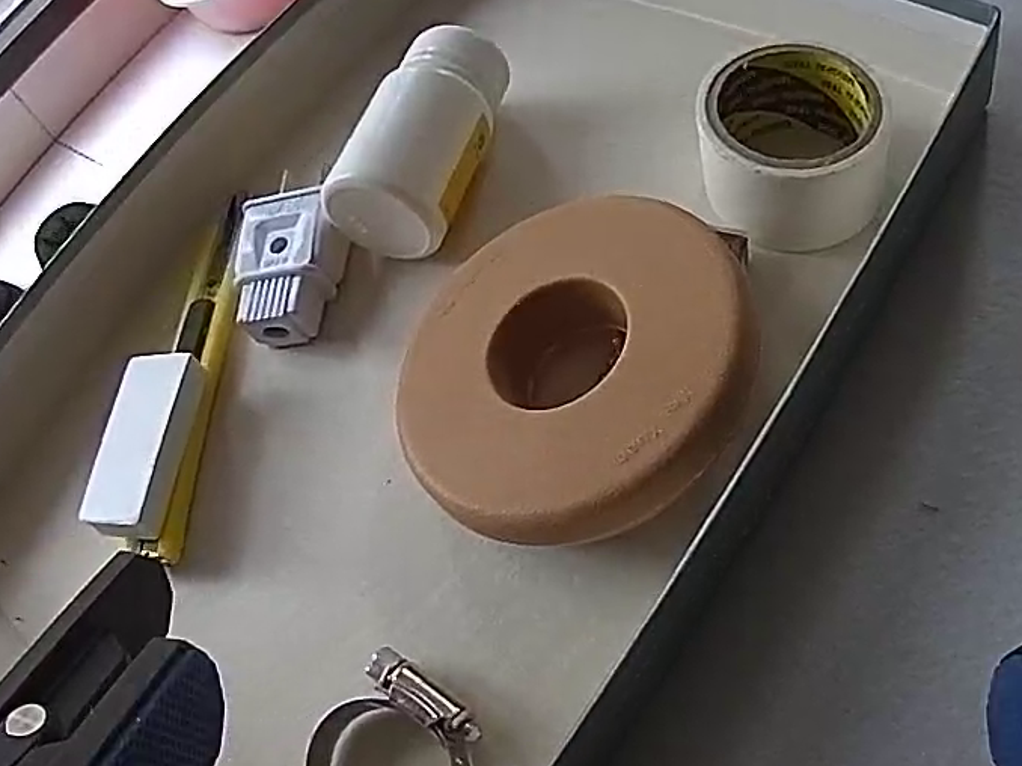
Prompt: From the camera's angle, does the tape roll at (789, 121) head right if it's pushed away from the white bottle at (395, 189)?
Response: yes

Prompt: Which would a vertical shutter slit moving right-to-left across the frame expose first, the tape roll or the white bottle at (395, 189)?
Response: the tape roll

